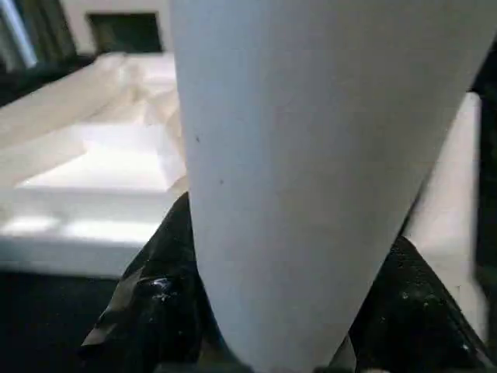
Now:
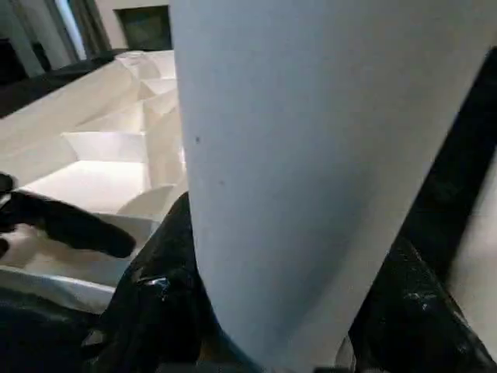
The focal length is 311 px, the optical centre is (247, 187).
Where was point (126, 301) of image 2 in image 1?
on the gripper
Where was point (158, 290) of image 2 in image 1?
on the gripper
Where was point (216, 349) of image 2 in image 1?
on the gripper
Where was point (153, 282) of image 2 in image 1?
on the gripper
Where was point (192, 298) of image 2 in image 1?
on the gripper
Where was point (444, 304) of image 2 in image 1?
on the gripper
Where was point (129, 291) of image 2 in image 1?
on the gripper
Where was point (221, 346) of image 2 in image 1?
on the gripper
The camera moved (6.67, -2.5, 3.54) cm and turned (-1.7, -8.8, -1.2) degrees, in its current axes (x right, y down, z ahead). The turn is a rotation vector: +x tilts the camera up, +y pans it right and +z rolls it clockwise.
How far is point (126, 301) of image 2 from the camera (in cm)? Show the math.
Match in image 1: it moves with the camera, so can't triangulate
Estimated depth ≈ 6.2 cm
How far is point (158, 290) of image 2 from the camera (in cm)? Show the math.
Match in image 1: it moves with the camera, so can't triangulate
Estimated depth ≈ 6.2 cm
